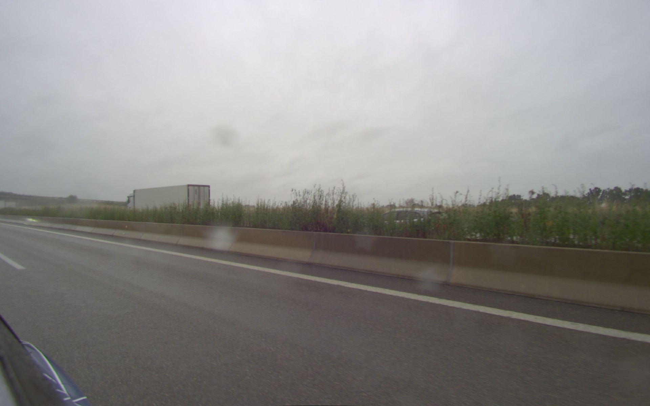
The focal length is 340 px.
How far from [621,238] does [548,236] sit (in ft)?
3.42

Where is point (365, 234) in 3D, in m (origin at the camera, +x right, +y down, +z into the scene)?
(1.17, 0.84, 8.80)

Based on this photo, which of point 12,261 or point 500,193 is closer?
point 500,193

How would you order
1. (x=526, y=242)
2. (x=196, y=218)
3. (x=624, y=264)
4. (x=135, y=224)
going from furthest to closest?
1. (x=135, y=224)
2. (x=196, y=218)
3. (x=526, y=242)
4. (x=624, y=264)

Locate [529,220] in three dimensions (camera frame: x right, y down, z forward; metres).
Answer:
(3.95, 0.35, 6.37)

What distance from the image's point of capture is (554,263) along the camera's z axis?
5.32 metres

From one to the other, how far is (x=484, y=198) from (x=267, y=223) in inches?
279

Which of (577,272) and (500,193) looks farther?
(500,193)

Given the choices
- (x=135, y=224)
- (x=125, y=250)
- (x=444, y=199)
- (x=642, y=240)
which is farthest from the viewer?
(x=135, y=224)

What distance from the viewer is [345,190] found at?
942cm

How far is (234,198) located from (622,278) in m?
10.7

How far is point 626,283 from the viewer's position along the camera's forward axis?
476 centimetres

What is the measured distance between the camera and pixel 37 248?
1283 cm

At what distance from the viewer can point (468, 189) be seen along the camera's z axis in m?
7.25

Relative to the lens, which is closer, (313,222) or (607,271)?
(607,271)

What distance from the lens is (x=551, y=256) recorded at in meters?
5.37

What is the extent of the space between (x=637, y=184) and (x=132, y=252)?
42.4 ft

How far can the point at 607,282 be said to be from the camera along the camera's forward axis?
4.90m

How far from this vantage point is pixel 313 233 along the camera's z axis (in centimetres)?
869

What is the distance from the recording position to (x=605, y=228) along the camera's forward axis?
5.45 meters

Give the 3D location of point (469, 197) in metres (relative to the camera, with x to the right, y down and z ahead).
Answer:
(3.23, -0.10, 7.30)

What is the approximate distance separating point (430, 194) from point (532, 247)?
3.08 meters

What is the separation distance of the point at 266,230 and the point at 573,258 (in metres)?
7.21
